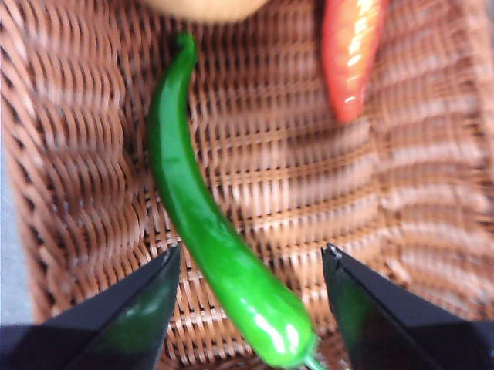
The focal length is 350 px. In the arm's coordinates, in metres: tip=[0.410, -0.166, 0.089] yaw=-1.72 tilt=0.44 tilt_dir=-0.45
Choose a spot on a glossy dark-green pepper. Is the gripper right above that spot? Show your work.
Glossy dark-green pepper: at (268, 314)
Spot straight below the gripper: (244, 254)
Gap right in the image ≈ 0.010 m
Gap up in the image ≈ -0.026 m
Image right, in the arm's axes = (cos(yaw), sin(yaw)) = (cos(-1.72), sin(-1.72)) = (-0.149, -0.989)
Image up, in the arm's axes = (-sin(yaw), cos(yaw)) = (0.989, -0.149)
Move = gap right * image right + gap up * image up = 0.010 * (-0.149, -0.989) + (-0.026) * (0.989, -0.149) = (-0.027, -0.006) m
Goal = tip + move = (0.410, -0.166) + (-0.027, -0.006) = (0.383, -0.172) m
Distance to move = sqrt((-0.027)^2 + (-0.006)^2) = 0.028 m
Lined up (within 0.02 m)? 0.028 >= 0.02, so no
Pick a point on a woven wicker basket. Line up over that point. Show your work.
Woven wicker basket: at (391, 185)
Spot straight below the gripper: (244, 254)
Gap right in the image ≈ 0.086 m
Gap up in the image ≈ 0.033 m
Image right, in the arm's axes = (cos(yaw), sin(yaw)) = (cos(-1.72), sin(-1.72)) = (-0.149, -0.989)
Image up, in the arm's axes = (-sin(yaw), cos(yaw)) = (0.989, -0.149)
Move = gap right * image right + gap up * image up = 0.086 * (-0.149, -0.989) + 0.033 * (0.989, -0.149) = (0.020, -0.090) m
Goal = tip + move = (0.410, -0.166) + (0.020, -0.090) = (0.430, -0.256) m
Distance to move = sqrt(0.020^2 + (-0.090)^2) = 0.092 m
Lined up before moving (within 0.02 m)? 0.092 >= 0.02, so no
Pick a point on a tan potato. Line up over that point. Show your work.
Tan potato: at (191, 13)
Spot straight below the gripper: (244, 254)
Gap right in the image ≈ -0.025 m
Gap up in the image ≈ 0.110 m
Image right, in the arm's axes = (cos(yaw), sin(yaw)) = (cos(-1.72), sin(-1.72)) = (-0.149, -0.989)
Image up, in the arm's axes = (-sin(yaw), cos(yaw)) = (0.989, -0.149)
Move = gap right * image right + gap up * image up = -0.025 * (-0.149, -0.989) + 0.110 * (0.989, -0.149) = (0.113, 0.008) m
Goal = tip + move = (0.410, -0.166) + (0.113, 0.008) = (0.523, -0.158) m
Distance to move = sqrt(0.113^2 + 0.008^2) = 0.113 m
Lined up before moving (within 0.02 m)? 0.113 >= 0.02, so no
